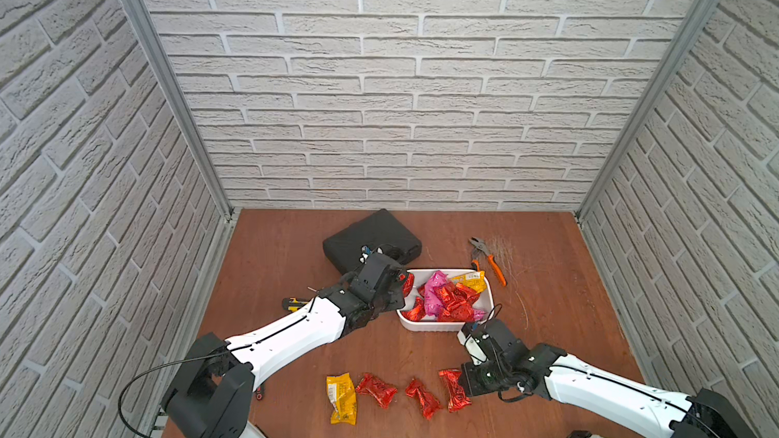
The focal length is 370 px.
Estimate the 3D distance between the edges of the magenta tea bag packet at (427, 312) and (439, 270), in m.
0.114
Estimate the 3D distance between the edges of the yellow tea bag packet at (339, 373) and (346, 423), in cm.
10.5
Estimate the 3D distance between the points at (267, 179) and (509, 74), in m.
0.759
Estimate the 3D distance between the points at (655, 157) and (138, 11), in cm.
124.1
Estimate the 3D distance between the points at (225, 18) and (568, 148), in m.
0.949
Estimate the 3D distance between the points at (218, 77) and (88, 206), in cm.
44.6
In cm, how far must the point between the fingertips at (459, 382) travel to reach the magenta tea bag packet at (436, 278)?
26.3
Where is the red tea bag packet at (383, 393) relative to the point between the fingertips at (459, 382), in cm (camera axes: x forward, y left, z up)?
-2.3, 17.3, -1.7
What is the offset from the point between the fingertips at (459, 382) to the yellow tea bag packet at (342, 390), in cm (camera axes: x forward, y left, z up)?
-3.8, 26.3, -0.4
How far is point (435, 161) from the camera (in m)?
1.126
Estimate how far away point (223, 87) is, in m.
0.949
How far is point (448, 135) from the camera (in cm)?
105.8
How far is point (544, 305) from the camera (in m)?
1.019
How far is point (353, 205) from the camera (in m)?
1.251
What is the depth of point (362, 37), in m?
0.852
